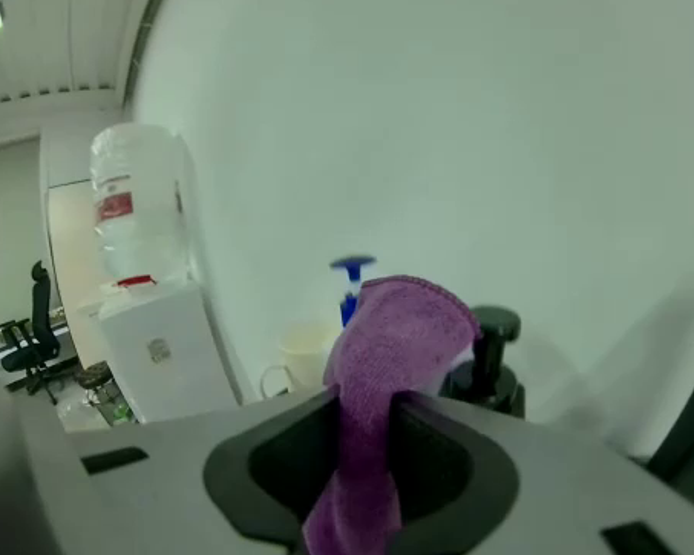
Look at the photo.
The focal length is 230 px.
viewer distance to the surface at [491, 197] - 159 millimetres
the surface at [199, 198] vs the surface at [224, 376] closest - the surface at [199, 198]
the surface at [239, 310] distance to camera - 498 millimetres
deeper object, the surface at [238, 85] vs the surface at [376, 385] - the surface at [238, 85]
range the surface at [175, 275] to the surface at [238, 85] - 570 millimetres
